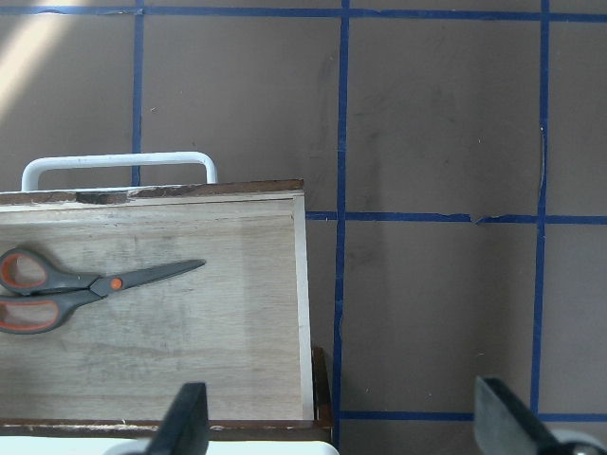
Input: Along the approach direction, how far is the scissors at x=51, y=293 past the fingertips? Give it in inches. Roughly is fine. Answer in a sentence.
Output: In the pointing direction, the distance still to close between the jaws and the scissors at x=51, y=293 is 9 in.
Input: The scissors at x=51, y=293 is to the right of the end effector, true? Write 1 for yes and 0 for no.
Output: 0
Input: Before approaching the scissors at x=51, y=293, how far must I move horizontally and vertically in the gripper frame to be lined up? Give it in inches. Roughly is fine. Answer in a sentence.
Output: Move the gripper 10 in to the left and 1 in down.
